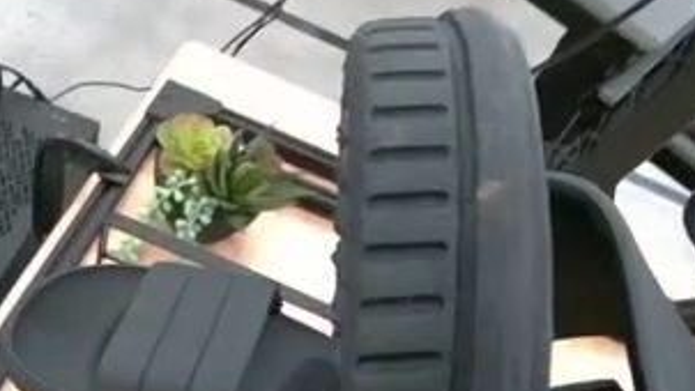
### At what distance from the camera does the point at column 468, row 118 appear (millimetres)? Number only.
78

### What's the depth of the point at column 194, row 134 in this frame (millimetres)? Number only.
633

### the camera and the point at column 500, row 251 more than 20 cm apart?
no

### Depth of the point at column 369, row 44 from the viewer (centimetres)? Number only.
8.4

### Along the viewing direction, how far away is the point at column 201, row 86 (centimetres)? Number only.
79.8

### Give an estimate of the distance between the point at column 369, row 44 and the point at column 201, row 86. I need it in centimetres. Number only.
73.8

